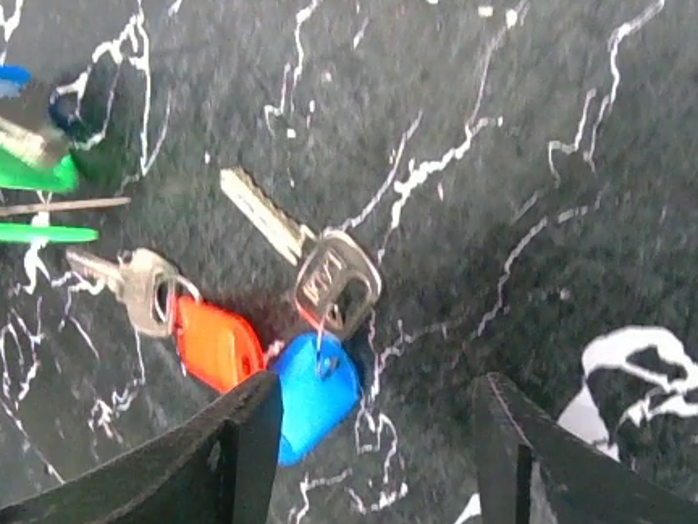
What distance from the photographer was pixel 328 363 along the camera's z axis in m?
0.169

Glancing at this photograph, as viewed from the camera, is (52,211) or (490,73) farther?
(52,211)

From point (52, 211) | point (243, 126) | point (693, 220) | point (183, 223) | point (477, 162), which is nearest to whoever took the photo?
point (693, 220)

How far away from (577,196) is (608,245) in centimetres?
1.1

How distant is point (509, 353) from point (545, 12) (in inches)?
2.63

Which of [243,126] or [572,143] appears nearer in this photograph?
[572,143]

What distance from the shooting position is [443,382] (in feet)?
0.515

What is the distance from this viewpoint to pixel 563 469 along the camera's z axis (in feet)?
0.280

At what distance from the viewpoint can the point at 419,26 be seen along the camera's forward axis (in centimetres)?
14.1

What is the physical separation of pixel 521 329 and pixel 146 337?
12.5 centimetres

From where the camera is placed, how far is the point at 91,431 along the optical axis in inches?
10.01

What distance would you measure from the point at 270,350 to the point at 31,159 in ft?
0.262

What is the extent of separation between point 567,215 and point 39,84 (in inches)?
5.83

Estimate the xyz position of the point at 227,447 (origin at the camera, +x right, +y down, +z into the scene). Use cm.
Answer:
(-1.8, 2.7, 10.2)

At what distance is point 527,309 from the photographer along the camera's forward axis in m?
0.140

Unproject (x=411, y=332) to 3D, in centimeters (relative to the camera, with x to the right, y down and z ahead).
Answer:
(1.4, 1.6, 15.9)

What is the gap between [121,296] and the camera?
217 millimetres

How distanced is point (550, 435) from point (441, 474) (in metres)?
0.069

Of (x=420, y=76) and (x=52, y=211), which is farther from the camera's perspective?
(x=52, y=211)

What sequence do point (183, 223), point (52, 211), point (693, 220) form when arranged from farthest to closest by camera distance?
point (52, 211) > point (183, 223) > point (693, 220)

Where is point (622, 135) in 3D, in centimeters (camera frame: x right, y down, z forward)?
(4.9, -2.2, 12.2)

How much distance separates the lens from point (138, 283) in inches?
8.34

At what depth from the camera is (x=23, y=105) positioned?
191mm
